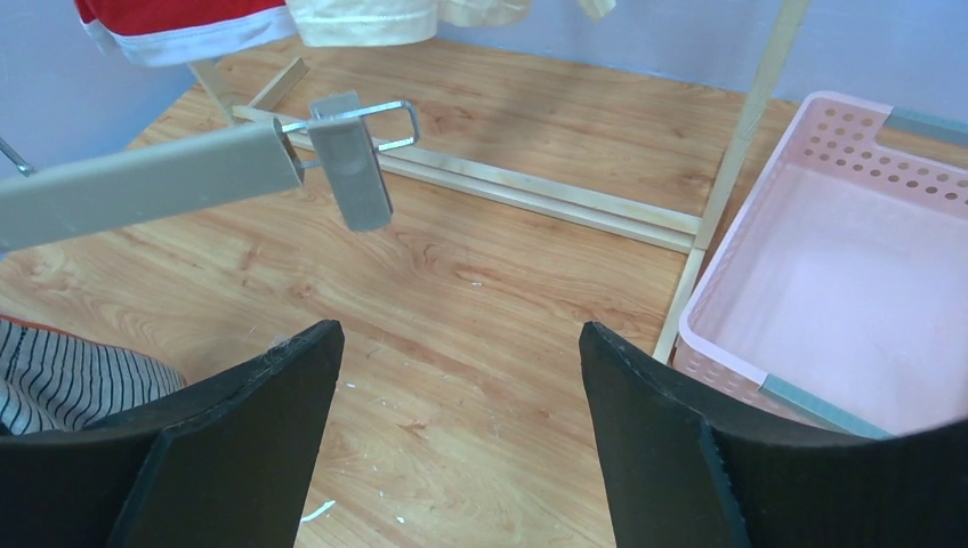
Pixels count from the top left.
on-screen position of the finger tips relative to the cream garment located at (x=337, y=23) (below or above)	below
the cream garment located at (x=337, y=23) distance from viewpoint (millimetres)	293
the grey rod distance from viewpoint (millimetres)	180
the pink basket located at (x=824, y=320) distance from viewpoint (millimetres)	412
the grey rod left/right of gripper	left
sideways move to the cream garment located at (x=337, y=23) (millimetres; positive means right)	-80
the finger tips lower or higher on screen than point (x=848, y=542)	higher
